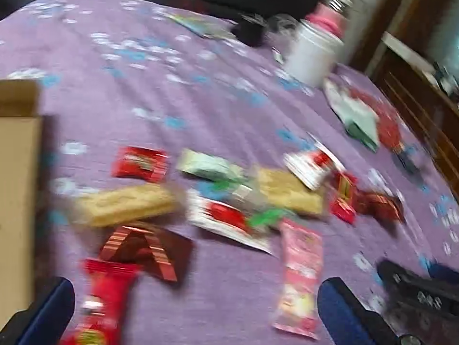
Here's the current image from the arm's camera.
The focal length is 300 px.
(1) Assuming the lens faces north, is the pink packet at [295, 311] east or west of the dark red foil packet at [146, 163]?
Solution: East
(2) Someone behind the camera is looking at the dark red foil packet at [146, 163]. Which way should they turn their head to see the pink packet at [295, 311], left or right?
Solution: Right
